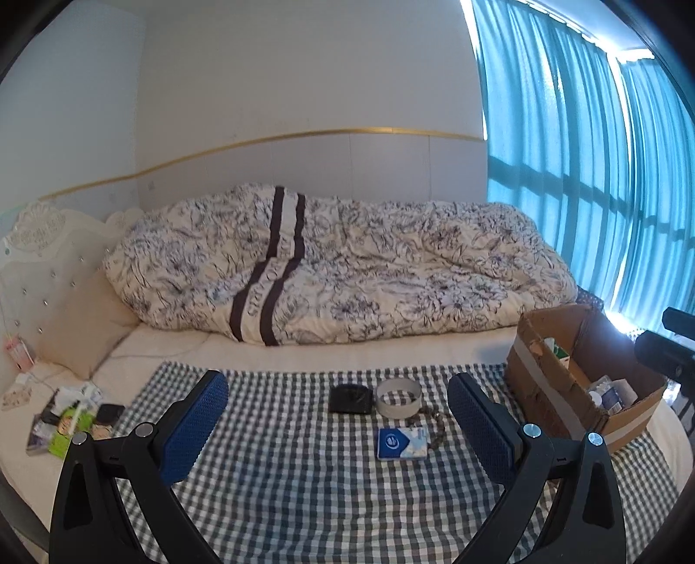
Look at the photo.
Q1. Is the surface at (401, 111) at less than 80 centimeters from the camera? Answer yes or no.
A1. no

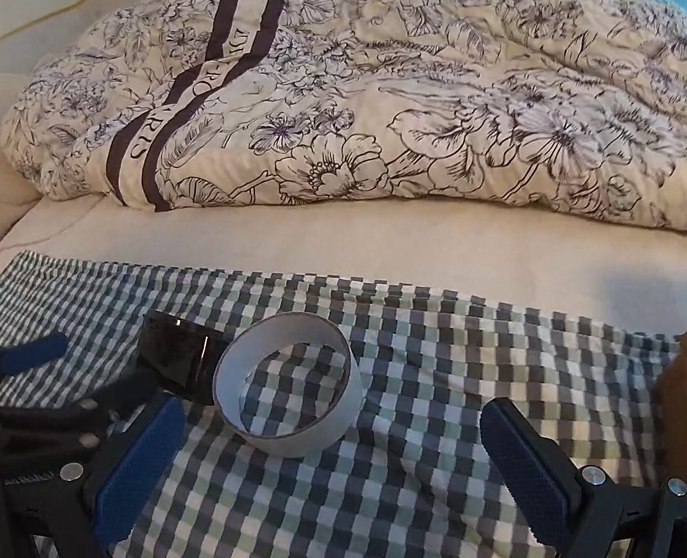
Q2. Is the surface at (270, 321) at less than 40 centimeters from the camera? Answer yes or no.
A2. yes

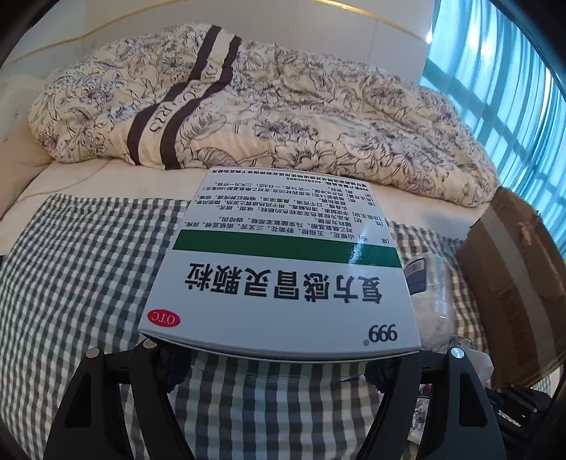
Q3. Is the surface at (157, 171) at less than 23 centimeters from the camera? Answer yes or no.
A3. no

